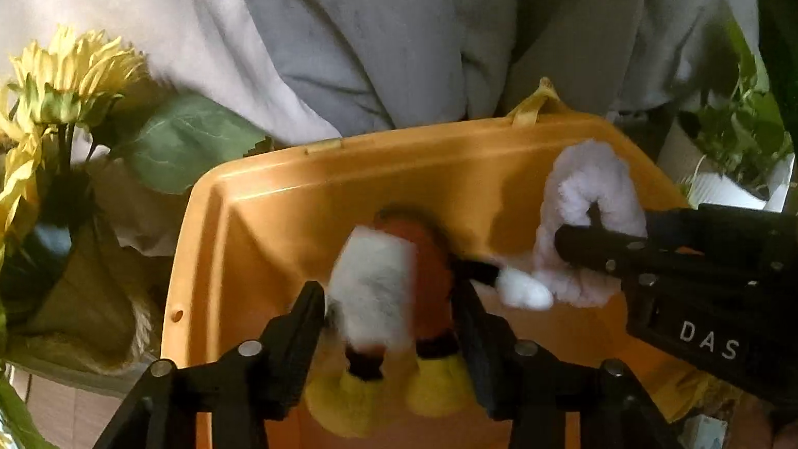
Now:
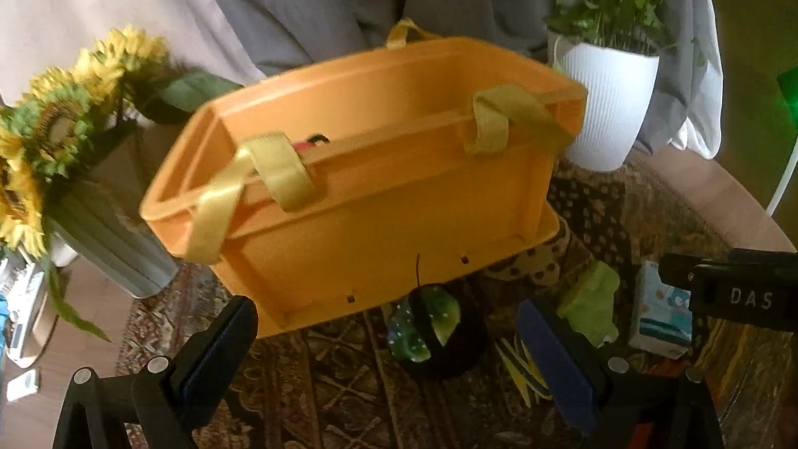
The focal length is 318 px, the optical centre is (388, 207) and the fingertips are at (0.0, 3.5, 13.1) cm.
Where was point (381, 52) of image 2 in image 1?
[504, 128]
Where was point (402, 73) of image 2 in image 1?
[522, 163]
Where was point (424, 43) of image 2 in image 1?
[559, 124]
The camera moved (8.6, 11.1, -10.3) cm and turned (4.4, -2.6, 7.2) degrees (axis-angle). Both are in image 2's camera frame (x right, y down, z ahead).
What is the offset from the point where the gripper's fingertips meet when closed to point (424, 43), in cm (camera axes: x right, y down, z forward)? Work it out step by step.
Match in image 1: (559, 124)
Lens distortion: too large to triangulate
Depth ≈ 29.9 cm
Right of the camera ≈ 3.7 cm
Down from the camera ≈ -17.1 cm
Offset = (right, down, depth) - fingertips = (3.7, -17.1, 29.9) - (0.0, 3.5, 13.1) = (3.7, -20.6, 16.8) cm
Between the fingers? no
